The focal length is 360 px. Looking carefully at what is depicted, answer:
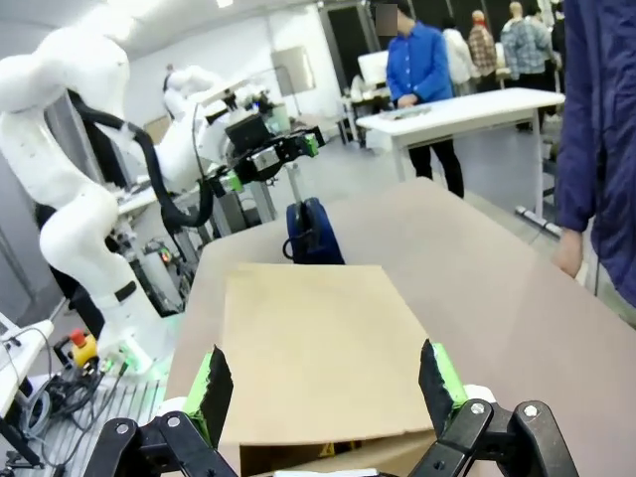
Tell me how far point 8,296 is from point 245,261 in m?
3.399

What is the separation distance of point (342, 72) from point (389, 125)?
4440 millimetres

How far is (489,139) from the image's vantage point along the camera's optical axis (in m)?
3.799

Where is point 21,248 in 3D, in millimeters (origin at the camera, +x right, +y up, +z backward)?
(-3108, -22, -2865)

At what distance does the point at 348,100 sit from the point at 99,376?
4623 millimetres

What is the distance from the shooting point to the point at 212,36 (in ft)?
15.850

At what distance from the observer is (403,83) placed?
198.7 centimetres

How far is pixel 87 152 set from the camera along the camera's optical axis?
4.309 meters

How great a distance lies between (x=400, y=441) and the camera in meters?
0.227

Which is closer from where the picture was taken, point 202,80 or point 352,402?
point 352,402

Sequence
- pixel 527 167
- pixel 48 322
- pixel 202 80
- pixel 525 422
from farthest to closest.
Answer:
pixel 527 167 > pixel 202 80 > pixel 48 322 > pixel 525 422

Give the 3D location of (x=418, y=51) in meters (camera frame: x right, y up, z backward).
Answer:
(0.581, 1.136, -1.837)

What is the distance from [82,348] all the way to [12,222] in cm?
331.0

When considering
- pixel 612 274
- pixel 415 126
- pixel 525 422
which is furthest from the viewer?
pixel 415 126

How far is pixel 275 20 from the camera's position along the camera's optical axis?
492.5cm

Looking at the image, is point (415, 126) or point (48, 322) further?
point (415, 126)

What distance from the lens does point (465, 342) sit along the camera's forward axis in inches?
15.72

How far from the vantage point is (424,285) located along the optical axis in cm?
51.9

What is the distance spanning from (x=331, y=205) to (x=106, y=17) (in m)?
3.564

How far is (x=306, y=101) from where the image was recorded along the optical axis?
5.502m

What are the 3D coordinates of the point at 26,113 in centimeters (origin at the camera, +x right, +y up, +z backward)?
(-55.2, 25.1, -48.6)

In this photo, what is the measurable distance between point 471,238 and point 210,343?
1.537 feet

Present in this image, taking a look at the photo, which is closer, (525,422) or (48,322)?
(525,422)
